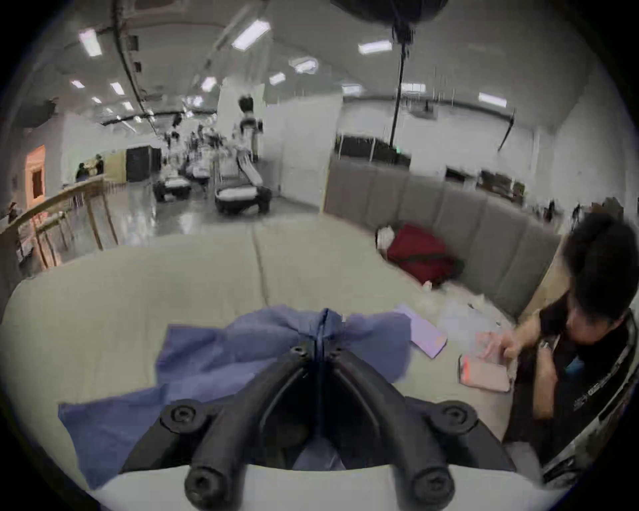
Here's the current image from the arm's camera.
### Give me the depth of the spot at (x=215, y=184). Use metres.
Approximately 3.59 metres

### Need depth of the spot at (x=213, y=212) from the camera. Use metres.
Approximately 2.27 metres

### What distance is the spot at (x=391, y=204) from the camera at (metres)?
Approximately 0.74 metres

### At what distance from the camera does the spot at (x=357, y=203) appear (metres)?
Approximately 0.89 metres

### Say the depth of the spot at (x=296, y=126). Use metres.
Approximately 2.45 metres

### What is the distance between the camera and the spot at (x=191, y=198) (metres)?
Approximately 2.81 metres

